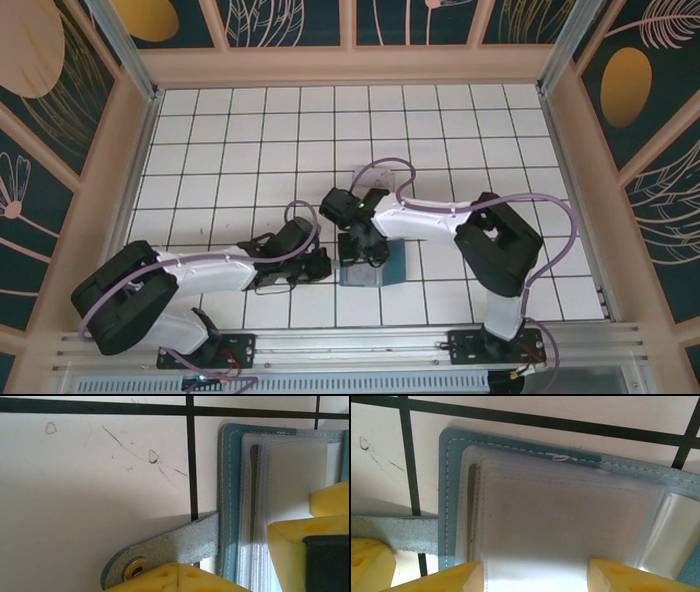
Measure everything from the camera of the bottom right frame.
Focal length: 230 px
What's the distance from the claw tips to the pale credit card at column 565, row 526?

2.5 cm.

